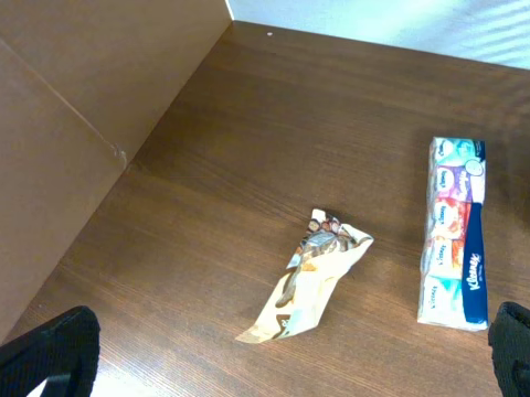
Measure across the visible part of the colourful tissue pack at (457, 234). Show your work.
Physical size ~ 6.9 cm
Edge pixels: (425, 234), (481, 234)
Size in pixels = 481 - 425 = 56 px
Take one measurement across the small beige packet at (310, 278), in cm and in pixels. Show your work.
Physical size ~ 17.6 cm
Edge pixels: (275, 338), (344, 223)
Size in pixels = sqrt((344 - 275)**2 + (338 - 223)**2) = 134 px
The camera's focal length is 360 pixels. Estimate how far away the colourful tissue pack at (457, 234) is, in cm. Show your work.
Depth = focal length * physical size / size in pixels = 360 * 6.9 / 56 = 44.4 cm
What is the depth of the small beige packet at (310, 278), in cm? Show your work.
Depth = focal length * physical size / size in pixels = 360 * 17.6 / 134 = 47.3 cm
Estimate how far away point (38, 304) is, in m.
0.562
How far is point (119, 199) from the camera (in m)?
0.635
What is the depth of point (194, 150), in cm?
66.1
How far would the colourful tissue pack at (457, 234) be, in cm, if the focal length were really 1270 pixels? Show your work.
Depth = focal length * physical size / size in pixels = 1270 * 6.9 / 56 = 156.5 cm
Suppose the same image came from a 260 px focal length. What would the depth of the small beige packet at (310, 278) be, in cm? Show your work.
Depth = focal length * physical size / size in pixels = 260 * 17.6 / 134 = 34.1 cm
